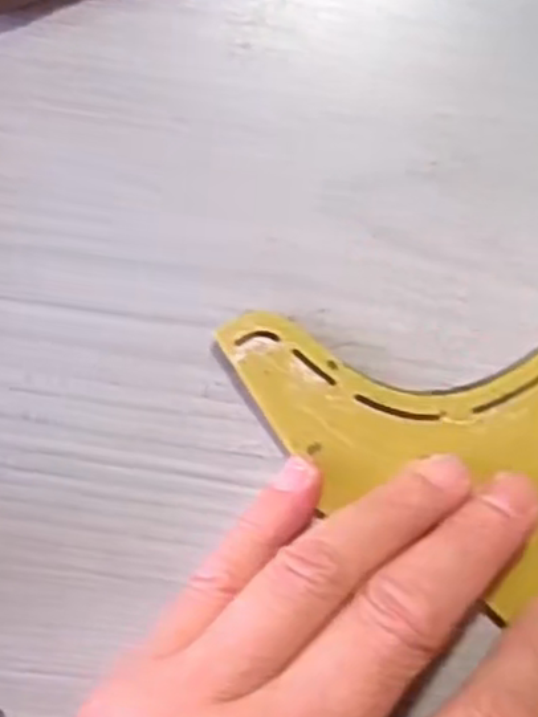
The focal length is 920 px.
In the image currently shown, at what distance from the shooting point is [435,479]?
227 mm

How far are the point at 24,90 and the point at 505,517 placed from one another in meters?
0.17

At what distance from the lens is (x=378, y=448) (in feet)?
0.78

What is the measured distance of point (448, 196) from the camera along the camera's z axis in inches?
9.91

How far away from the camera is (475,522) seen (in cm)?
22.2

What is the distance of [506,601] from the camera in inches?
9.26

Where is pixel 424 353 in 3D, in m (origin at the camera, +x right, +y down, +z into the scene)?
(0.041, -0.002, 0.244)

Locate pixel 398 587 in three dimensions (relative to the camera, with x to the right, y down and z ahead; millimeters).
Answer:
(28, 49, 202)

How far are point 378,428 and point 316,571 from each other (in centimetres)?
4.9

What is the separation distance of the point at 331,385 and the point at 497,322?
0.158ft

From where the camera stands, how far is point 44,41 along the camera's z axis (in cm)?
24.9

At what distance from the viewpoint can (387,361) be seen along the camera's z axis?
0.24 meters

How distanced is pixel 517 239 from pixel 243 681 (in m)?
0.14

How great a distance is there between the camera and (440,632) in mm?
200

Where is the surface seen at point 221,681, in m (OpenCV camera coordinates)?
(-0.010, 0.066, 0.191)

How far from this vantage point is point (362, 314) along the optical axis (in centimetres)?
24.5
